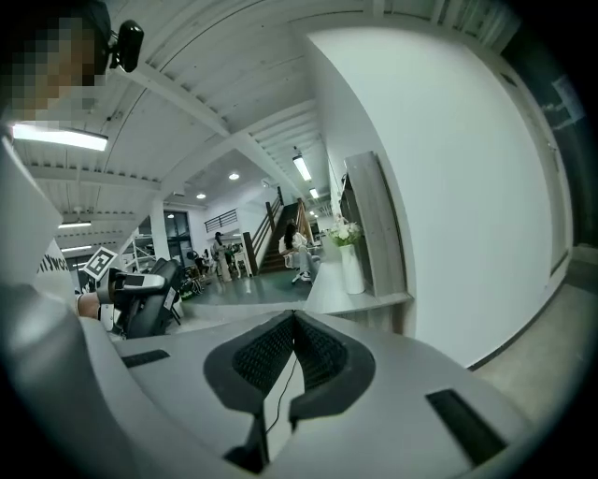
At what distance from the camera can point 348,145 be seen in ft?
2.73

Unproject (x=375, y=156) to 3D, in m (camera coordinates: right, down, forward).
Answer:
(0.326, -0.354, 0.499)

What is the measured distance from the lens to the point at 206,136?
5.294 feet

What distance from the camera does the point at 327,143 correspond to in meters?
1.84

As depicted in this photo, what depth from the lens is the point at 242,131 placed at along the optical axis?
1.60 m

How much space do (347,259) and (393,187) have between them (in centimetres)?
36.4

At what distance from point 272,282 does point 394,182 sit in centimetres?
277.7

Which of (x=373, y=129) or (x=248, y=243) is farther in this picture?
(x=248, y=243)

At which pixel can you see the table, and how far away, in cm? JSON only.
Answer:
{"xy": [355, 297], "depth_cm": 59.0}

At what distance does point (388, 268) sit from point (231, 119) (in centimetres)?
238.7

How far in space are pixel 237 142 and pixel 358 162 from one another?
2.04 m

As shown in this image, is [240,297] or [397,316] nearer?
[397,316]

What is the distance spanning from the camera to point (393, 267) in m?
0.51

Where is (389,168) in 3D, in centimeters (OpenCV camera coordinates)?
(34.2, -27.0, 44.1)

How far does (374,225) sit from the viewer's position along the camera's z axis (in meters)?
0.52

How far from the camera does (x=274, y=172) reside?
10.018 feet

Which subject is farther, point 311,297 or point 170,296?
point 311,297

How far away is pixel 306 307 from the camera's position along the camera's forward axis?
623 mm
